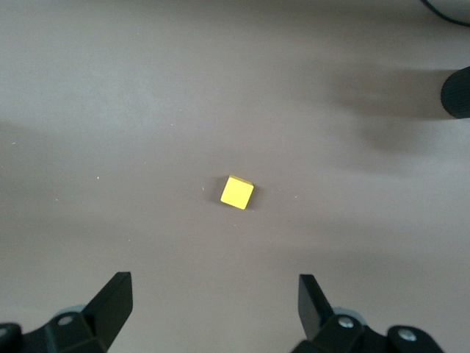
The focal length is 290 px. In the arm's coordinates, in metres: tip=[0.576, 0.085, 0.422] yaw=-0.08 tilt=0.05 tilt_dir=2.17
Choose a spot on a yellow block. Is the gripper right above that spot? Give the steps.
Yellow block: pixel (239, 189)
Spot straight below the gripper: (235, 193)
Offset right in the image: about 0.006 m
Offset up in the image: about 0.009 m
Image right, in the arm's axes = (cos(yaw), sin(yaw)) = (cos(-0.08), sin(-0.08)) = (0.997, -0.080)
Image up, in the arm's axes = (-sin(yaw), cos(yaw)) = (0.080, 0.997)
Move = offset right * image right + offset up * image up = 0.006 * (0.997, -0.080) + 0.009 * (0.080, 0.997) = (0.007, 0.008) m
Target = tip + move = (0.576, 0.085) + (0.007, 0.008) = (0.583, 0.093) m
Length of the move = sqrt(0.007^2 + 0.008^2) = 0.011 m
Lined up (within 0.02 m)? 0.011 < 0.02, so yes
